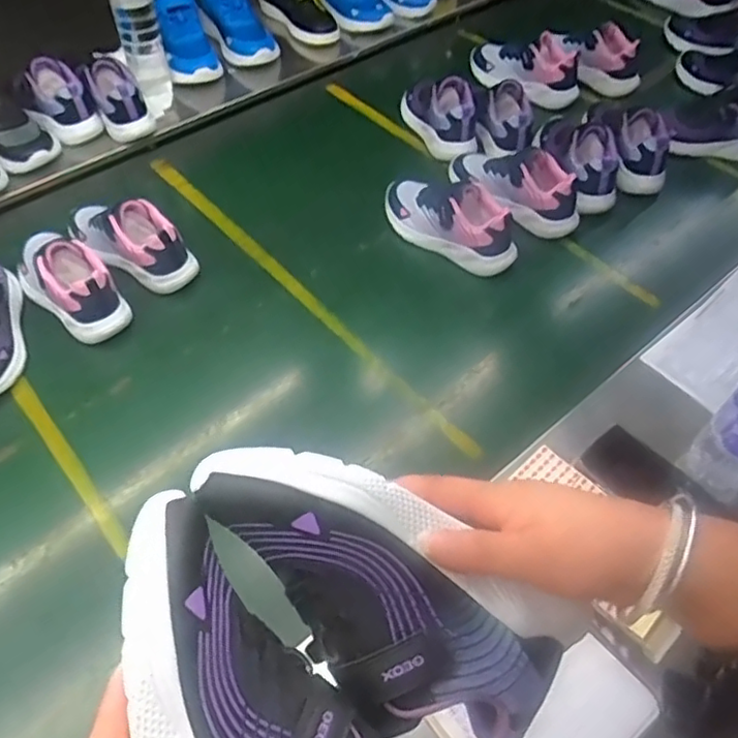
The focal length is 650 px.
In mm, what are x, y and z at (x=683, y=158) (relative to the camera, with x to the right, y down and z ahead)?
(502, -336, 1045)

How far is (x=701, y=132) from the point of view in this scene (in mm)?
1043

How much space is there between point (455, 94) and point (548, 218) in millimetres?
269

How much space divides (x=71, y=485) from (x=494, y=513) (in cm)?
53.4

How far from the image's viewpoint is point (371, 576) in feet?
0.984

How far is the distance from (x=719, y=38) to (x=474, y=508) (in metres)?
1.134

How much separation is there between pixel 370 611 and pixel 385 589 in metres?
0.012

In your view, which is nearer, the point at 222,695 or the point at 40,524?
the point at 222,695

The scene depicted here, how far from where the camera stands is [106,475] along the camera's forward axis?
70.1 cm

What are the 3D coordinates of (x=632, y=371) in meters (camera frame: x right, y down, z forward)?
(0.303, 0.003, 0.755)

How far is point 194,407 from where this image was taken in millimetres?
762

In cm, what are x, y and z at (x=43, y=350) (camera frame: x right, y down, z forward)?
(-39.1, -2.2, 78.7)

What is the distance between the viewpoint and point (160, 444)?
72.9 centimetres

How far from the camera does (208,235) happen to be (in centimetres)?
91.9

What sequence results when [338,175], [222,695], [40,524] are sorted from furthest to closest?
[338,175], [40,524], [222,695]

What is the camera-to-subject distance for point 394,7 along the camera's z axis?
1200mm

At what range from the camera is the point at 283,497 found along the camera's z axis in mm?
299

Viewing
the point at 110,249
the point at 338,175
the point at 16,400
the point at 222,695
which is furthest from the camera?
the point at 338,175

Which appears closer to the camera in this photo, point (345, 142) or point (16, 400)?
point (16, 400)

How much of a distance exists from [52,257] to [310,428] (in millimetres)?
365

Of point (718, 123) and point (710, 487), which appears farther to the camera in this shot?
point (718, 123)

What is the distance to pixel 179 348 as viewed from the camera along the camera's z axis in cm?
80.9

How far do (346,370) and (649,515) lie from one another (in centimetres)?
50.3
